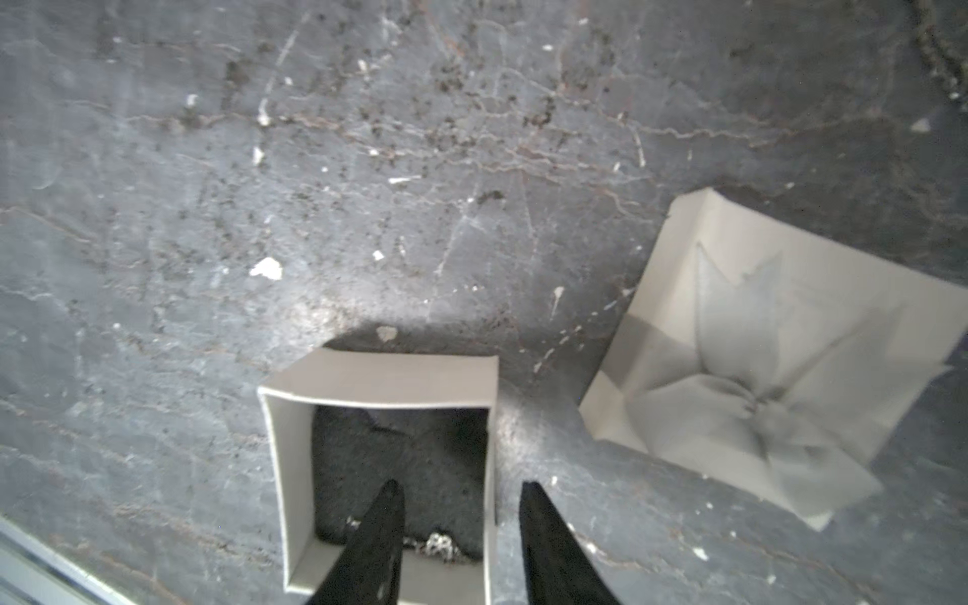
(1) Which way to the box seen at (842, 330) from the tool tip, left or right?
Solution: right
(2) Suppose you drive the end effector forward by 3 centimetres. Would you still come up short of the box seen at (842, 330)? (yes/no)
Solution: no
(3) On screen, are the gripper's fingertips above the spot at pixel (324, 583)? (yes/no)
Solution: yes
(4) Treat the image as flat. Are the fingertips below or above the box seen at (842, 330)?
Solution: below
